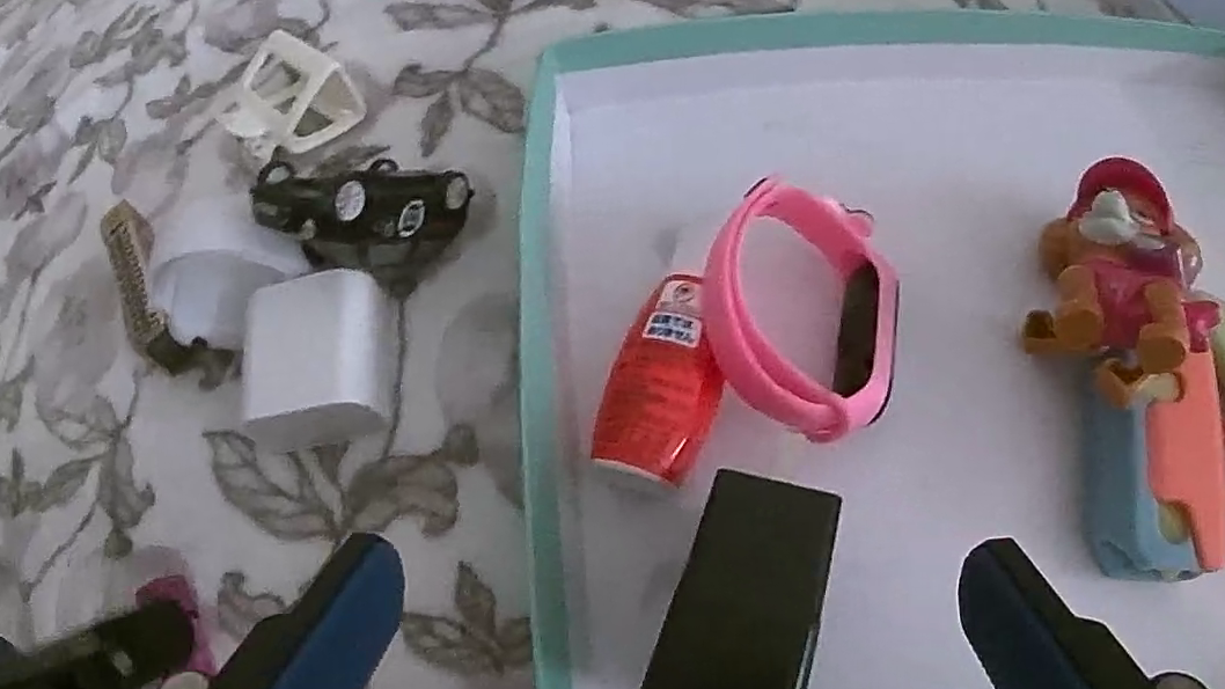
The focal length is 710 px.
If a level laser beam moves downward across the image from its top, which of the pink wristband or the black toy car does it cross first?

the black toy car

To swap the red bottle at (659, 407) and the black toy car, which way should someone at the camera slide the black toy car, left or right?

right

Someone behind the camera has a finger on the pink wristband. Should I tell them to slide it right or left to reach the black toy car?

left

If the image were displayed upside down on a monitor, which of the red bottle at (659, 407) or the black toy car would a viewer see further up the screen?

the red bottle

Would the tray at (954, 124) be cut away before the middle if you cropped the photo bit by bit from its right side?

yes

